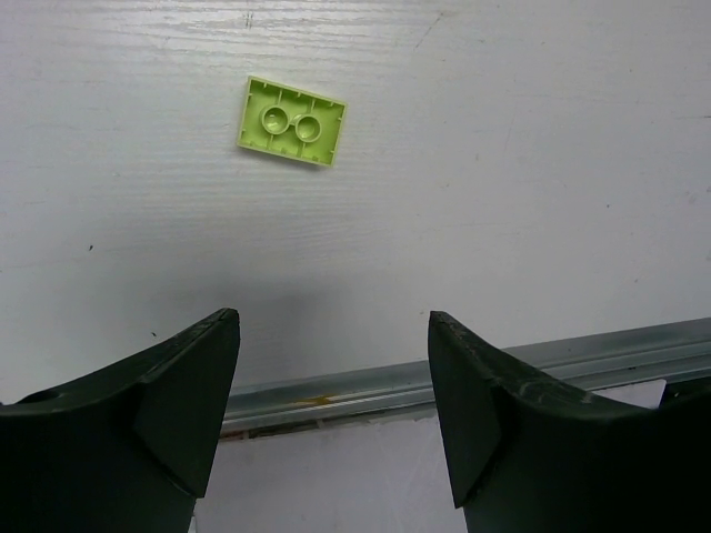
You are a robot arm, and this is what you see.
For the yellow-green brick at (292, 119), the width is 32 millimeters.
